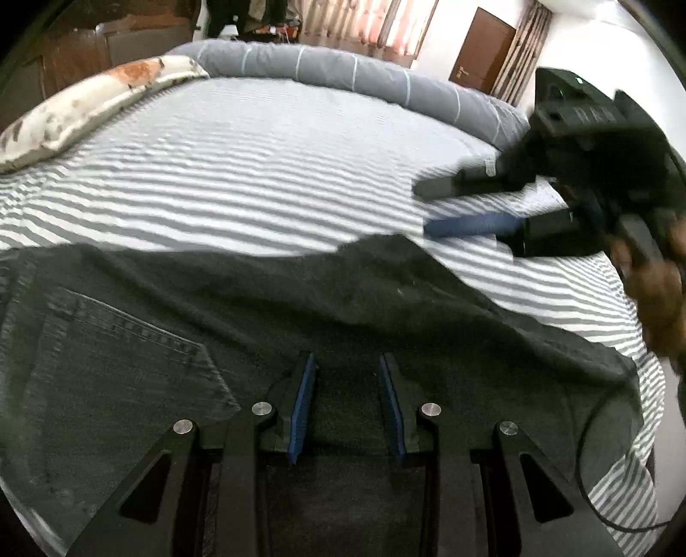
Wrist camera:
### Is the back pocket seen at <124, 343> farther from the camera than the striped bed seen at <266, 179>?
no

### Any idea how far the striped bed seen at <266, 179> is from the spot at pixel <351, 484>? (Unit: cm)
24.8 centimetres

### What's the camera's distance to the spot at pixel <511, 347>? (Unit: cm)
14.8 centimetres

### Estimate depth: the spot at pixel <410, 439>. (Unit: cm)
6.6 centimetres

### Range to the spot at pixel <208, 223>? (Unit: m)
0.176 metres

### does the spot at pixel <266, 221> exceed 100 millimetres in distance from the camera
yes

